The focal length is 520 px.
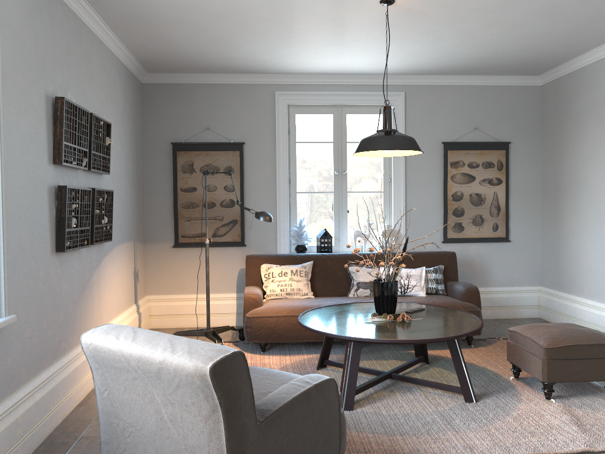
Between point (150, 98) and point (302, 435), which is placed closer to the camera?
point (302, 435)

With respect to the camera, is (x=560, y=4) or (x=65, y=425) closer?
(x=65, y=425)

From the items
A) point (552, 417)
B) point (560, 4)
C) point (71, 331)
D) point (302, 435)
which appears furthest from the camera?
point (560, 4)

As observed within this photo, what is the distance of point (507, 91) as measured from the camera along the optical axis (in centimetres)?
595

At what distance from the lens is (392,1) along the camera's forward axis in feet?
12.1

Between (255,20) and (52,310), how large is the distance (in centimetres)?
255

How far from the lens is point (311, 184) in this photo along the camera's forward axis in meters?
5.85

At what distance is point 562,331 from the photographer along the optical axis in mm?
3499

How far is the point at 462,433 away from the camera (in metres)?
2.94

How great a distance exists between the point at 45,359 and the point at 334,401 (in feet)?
5.97

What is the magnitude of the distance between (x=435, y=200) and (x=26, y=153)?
14.1 ft

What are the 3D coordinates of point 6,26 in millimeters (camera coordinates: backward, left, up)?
(-2659, 1501, 1001)

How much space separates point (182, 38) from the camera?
4.46m

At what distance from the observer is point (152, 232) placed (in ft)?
18.7

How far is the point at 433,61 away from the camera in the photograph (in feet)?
17.2

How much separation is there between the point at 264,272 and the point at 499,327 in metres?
2.56

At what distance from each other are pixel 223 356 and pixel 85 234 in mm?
2241

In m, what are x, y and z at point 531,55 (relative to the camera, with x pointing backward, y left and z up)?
(-5.07, -2.22, 1.63)

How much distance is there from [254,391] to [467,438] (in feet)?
4.15

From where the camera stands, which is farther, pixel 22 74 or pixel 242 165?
pixel 242 165

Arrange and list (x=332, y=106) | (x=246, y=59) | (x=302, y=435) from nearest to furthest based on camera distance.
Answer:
(x=302, y=435) → (x=246, y=59) → (x=332, y=106)

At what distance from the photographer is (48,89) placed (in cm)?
317

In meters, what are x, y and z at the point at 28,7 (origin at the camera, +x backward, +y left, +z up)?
(-2.91, 1.52, 1.20)
